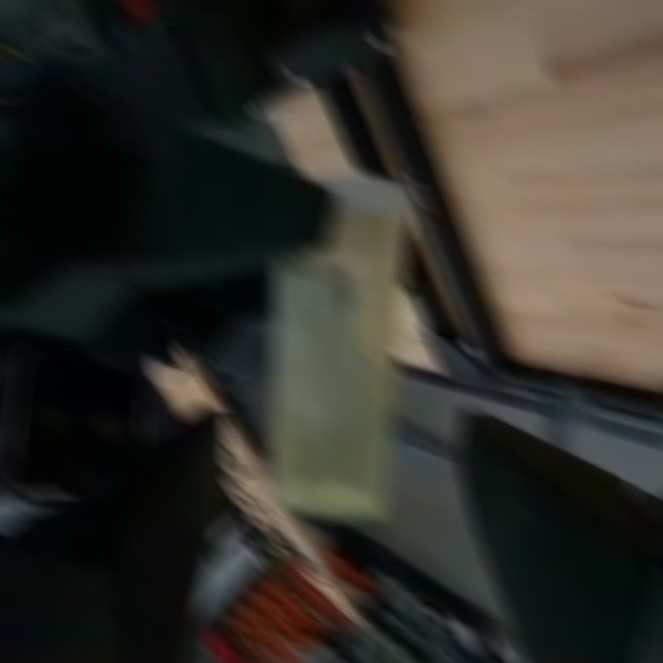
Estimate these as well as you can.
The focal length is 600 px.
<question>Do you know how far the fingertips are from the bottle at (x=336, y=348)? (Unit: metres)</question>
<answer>about 0.023 m</answer>
